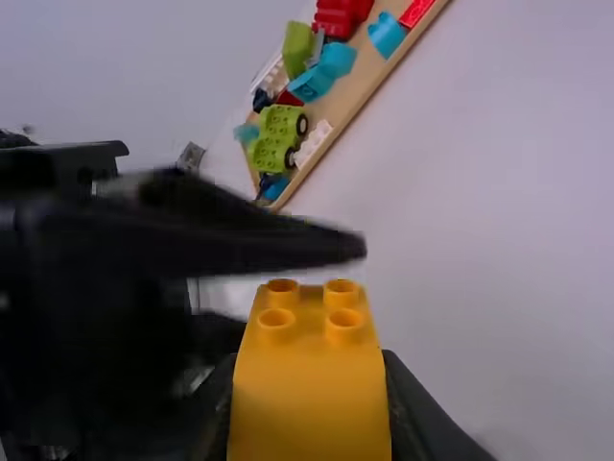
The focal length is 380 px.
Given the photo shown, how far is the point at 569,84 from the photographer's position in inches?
9.87

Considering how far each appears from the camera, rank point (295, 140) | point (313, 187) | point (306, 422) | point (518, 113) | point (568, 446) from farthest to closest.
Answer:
point (295, 140)
point (313, 187)
point (518, 113)
point (568, 446)
point (306, 422)

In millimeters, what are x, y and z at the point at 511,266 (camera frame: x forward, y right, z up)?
(236, 128, -20)

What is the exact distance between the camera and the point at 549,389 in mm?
197

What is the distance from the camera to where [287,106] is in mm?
538

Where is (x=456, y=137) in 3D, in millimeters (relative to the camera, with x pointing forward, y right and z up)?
(308, 121, 80)

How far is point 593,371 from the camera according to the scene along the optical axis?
0.186 m

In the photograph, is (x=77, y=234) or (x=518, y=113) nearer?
(x=77, y=234)

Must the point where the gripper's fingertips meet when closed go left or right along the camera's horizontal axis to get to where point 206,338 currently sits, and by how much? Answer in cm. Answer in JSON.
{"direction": "left", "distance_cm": 3.9}

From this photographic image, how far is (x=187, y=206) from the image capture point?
12.8 cm

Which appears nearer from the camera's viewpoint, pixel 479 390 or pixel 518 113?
pixel 479 390

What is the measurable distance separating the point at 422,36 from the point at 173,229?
39.4 cm

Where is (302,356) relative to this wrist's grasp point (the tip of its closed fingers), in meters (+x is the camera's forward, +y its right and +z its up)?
(-0.016, -0.002, 0.009)

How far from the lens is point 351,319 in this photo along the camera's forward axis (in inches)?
3.59

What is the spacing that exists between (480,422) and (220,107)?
2.431 feet

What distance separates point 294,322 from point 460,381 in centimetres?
19.1

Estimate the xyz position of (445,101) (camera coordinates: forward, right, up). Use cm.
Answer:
(33.1, 12.2, 11.8)

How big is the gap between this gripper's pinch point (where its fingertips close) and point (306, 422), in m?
0.023

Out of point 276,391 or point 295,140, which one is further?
point 295,140

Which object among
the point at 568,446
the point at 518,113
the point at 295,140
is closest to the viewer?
the point at 568,446

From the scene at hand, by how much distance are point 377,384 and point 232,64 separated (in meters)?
0.773

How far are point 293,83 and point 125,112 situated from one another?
17.50 inches

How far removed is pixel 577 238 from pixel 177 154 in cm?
79.8

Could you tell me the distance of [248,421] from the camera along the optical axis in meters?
0.072

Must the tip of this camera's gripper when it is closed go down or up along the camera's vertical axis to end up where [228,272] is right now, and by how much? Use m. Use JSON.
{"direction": "up", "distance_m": 0.026}

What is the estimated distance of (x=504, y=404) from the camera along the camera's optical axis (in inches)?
8.28

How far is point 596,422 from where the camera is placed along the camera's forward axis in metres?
0.179
